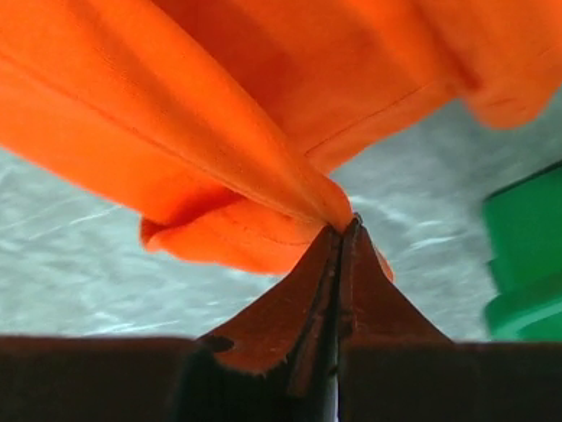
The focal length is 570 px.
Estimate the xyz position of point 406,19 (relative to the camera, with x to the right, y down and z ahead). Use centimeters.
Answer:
(3.8, -5.8, 16.4)

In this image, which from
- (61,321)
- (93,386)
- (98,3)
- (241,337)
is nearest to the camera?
(93,386)

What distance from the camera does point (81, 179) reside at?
0.203m

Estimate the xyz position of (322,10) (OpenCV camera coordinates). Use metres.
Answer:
(0.012, -0.058, 0.161)

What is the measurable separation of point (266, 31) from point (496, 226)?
0.129 m

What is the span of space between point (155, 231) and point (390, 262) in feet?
0.378

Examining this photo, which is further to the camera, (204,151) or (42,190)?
(42,190)

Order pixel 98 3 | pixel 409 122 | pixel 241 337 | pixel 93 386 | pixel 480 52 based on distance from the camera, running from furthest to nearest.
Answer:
pixel 409 122 > pixel 480 52 > pixel 98 3 > pixel 241 337 > pixel 93 386

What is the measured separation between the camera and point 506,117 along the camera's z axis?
19.4 cm

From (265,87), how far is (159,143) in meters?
0.043

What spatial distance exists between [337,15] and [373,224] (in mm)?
112

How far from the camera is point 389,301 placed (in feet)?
0.301

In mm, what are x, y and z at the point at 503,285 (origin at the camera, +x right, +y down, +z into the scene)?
(89, 30, 221)

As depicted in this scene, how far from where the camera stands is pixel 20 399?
0.035m

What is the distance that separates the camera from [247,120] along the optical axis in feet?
0.503

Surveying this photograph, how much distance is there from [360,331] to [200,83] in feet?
0.306

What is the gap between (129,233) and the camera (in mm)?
242

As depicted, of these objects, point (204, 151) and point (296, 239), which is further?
point (296, 239)

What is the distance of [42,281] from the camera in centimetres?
26.4

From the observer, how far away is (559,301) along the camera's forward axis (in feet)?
0.621

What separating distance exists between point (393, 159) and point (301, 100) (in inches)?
2.06

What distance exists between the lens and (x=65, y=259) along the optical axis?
252 mm

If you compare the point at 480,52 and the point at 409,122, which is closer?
the point at 480,52
